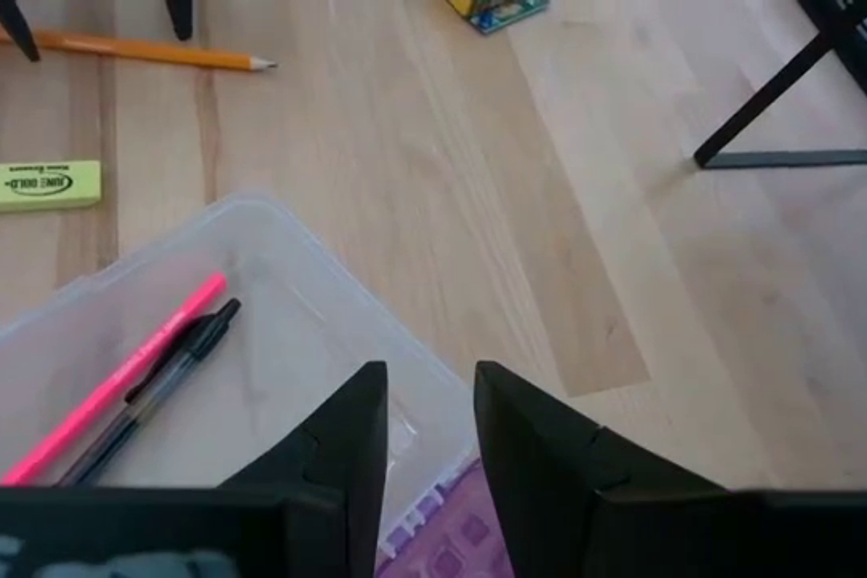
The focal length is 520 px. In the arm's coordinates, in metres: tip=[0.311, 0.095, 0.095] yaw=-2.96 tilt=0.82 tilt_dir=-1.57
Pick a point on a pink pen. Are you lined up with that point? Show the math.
Pink pen: pixel (121, 386)
Where the gripper would land, going straight down: (354, 454)
Error right in the image ≈ -0.089 m
Error up in the image ≈ 0.020 m
Image right, in the arm's axes = (cos(yaw), sin(yaw)) = (cos(-2.96), sin(-2.96)) = (-0.984, -0.181)
Image up, in the arm's axes = (-sin(yaw), cos(yaw)) = (0.181, -0.984)
Move = error right × image right + error up × image up = -0.089 × (-0.984, -0.181) + 0.020 × (0.181, -0.984) = (0.091, -0.004) m
Target = tip + move = (0.311, 0.095) + (0.091, -0.004) = (0.402, 0.091) m
Distance to move = √(0.091² + (-0.004)²) = 0.091 m
Lined up (within 0.02 m)? 0.091 ≥ 0.02, so no
